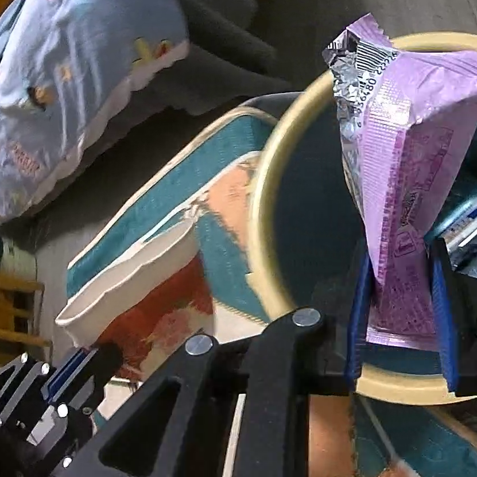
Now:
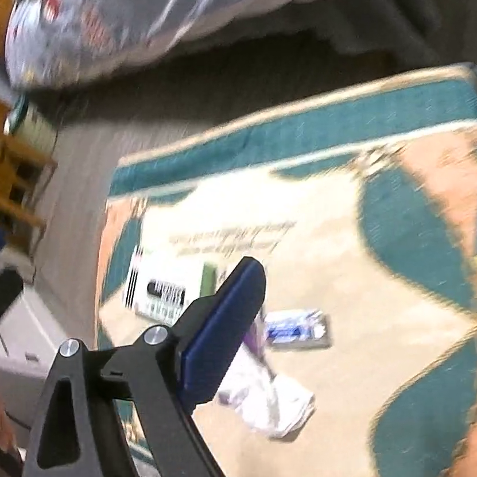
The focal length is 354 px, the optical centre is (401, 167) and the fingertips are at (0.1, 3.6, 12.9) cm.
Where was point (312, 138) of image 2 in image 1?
[161, 206]
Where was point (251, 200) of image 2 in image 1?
[140, 269]
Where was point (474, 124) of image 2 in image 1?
[250, 156]
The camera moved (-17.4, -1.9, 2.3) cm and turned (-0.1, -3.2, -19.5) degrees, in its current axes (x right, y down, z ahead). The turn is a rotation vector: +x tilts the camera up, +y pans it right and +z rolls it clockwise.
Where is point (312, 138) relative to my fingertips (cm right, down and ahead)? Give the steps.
Same point in image 1: (161, 206)
Lens distortion: too large to triangulate
Depth by eye ≈ 33.4 cm
Right of the camera ≈ -8.6 cm
Down from the camera ≈ -2.7 cm
Offset = (right, down, depth) - fingertips = (-8.6, -2.7, 33.4) - (0.1, 3.6, 12.9) = (-8.7, -6.3, 20.5) cm
If I closed now, would that point be between the fingertips? no
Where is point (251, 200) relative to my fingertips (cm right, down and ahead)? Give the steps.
Same point in image 1: (140, 269)
Lens distortion: too large to triangulate
Depth by eye ≈ 32.3 cm
Right of the camera ≈ -14.6 cm
Down from the camera ≈ 3.2 cm
Offset = (right, down, depth) - fingertips = (-14.6, 3.2, 32.3) - (0.1, 3.6, 12.9) = (-14.7, -0.4, 19.4) cm
If I closed now, would that point be between the fingertips? no
